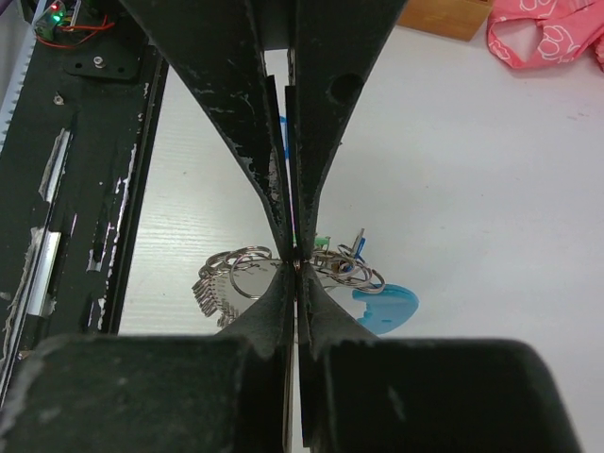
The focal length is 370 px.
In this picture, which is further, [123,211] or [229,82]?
[123,211]

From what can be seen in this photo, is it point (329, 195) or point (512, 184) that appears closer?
point (329, 195)

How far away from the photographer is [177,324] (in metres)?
0.302

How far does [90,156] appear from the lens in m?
0.335

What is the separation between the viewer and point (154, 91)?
0.364 metres

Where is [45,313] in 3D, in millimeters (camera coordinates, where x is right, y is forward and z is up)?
(-205, 292, -69)

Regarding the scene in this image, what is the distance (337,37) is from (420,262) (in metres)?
0.298

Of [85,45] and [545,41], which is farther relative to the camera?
[545,41]

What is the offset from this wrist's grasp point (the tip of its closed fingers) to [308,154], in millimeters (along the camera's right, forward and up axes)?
(3, -52, 36)

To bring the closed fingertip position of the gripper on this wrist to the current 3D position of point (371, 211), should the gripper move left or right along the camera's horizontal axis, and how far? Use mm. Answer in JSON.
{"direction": "right", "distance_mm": 68}

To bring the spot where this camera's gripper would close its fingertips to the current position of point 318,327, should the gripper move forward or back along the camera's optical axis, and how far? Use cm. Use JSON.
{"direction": "back", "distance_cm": 6.6}

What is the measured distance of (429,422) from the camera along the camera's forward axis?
0.030 metres

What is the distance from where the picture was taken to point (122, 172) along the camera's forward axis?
335mm

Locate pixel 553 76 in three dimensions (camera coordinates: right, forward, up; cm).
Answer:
(29.1, 42.2, 17.4)

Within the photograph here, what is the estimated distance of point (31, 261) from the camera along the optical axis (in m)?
0.301

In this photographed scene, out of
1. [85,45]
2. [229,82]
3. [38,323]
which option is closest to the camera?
[229,82]

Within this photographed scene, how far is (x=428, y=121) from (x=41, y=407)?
16.11 inches

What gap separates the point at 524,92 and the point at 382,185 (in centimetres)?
21.2

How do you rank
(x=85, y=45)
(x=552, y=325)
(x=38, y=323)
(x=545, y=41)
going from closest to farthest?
(x=38, y=323)
(x=552, y=325)
(x=85, y=45)
(x=545, y=41)

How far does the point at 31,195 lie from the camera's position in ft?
1.038

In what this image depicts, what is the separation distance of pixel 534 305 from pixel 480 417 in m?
0.371

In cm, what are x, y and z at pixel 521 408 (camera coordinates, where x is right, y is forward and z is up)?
(1.8, 3.1, -1.5)

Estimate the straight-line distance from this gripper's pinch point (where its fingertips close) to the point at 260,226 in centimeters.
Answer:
18.9

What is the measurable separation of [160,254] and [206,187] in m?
0.073

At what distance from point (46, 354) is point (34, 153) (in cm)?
37.3

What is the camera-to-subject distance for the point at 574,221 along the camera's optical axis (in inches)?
14.51

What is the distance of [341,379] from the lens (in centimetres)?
3.2
